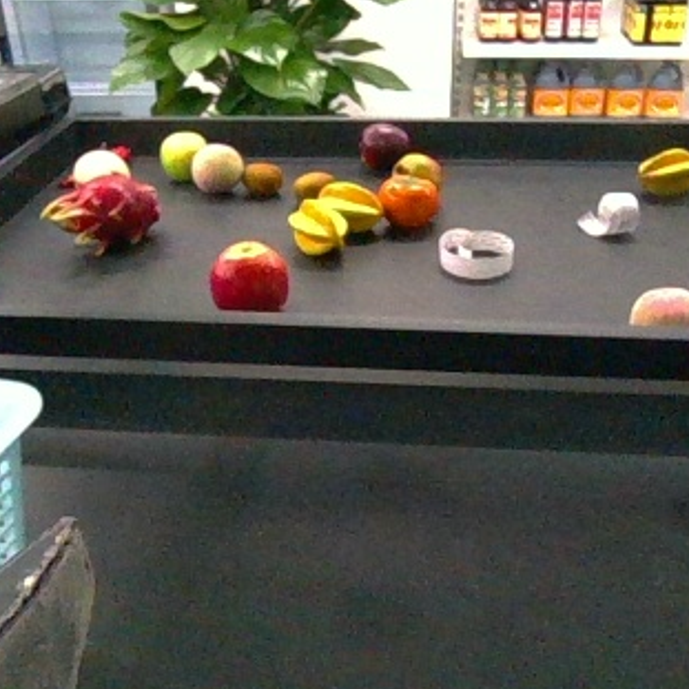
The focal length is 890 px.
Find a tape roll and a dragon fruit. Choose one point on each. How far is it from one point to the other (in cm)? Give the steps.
Tape roll: pixel (470, 253), depth ≈ 116.0 cm
Dragon fruit: pixel (105, 211), depth ≈ 120.3 cm
Gap in the image plane ≈ 49.7 cm
Depth gap = 120.3 − 116.0 = 4.3 cm
Total distance = √(gap in the image plane² + depth gap²) = √(49.7² + 4.3²) = 49.9 cm
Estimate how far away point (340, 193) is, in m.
1.275
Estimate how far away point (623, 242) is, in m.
1.216
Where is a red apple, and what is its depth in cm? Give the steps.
Pixel: (249, 271)
Edge pixels: (211, 276), (289, 276)
Size in the image = 289 − 211 = 78 px
Real size ≈ 9.1 cm
Distance from the camera = focal length × real size ÷ size in the image = 890 × 9.1 ÷ 78 = 103.8 cm
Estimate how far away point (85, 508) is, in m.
0.774
